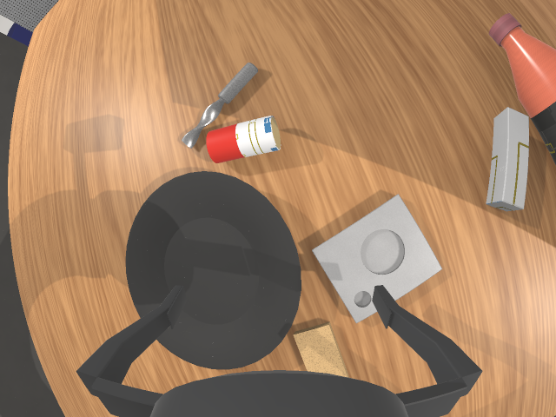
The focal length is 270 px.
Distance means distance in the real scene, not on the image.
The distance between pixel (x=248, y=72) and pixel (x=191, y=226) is 13 cm.
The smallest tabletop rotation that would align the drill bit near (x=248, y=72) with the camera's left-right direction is 48 degrees.
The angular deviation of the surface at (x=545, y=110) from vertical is 10 degrees.
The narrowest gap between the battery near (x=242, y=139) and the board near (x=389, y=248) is 7 cm.
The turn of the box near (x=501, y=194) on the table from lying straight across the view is 74 degrees.
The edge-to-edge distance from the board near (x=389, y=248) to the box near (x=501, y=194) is 6 cm.
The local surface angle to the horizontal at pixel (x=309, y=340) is 0 degrees.
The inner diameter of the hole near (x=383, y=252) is 3 cm.
